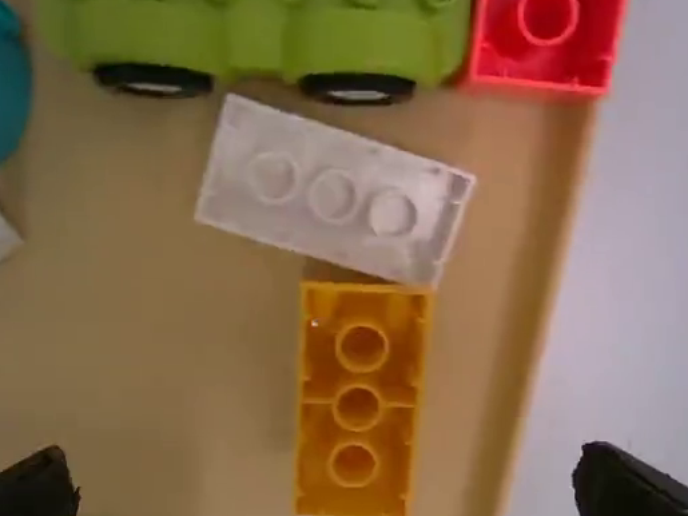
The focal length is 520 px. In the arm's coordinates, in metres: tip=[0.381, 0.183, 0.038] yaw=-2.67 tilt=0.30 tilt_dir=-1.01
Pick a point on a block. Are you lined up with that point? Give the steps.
Block: at (364, 332)
Spot straight below the gripper: (331, 392)
Gap right in the picture ≈ 0.008 m
Gap up in the picture ≈ 0.016 m
Picture right, in the arm's axes = (cos(yaw), sin(yaw)) = (cos(-2.67), sin(-2.67)) = (-0.891, -0.454)
Picture up, in the arm's axes = (-sin(yaw), cos(yaw)) = (0.454, -0.891)
Move = gap right × picture right + gap up × picture up = 0.008 × (-0.891, -0.454) + 0.016 × (0.454, -0.891) = (0.000, -0.018) m
Target = tip + move = (0.381, 0.183) + (0.000, -0.018) = (0.381, 0.165) m
Length of the move = √(0.000² + (-0.018)²) = 0.018 m
Lined up (within 0.02 m)? 0.018 < 0.02, so yes
